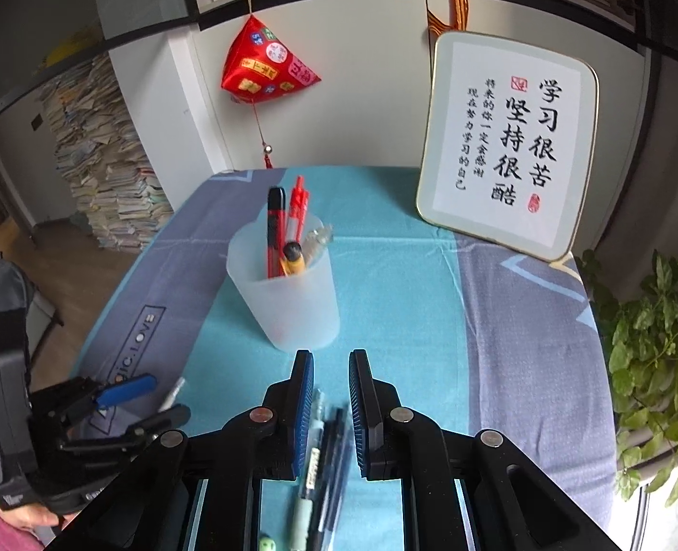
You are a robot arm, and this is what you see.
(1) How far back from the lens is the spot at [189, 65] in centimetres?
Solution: 51.1 centimeters
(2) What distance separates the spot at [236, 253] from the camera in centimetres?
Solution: 20.8 centimeters
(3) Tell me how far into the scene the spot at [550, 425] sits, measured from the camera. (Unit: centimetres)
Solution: 16.8 centimeters
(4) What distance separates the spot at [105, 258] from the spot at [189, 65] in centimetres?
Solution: 133.2 centimeters
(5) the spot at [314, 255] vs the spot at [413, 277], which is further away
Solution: The spot at [413, 277]
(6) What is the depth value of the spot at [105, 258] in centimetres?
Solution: 131.1 centimeters
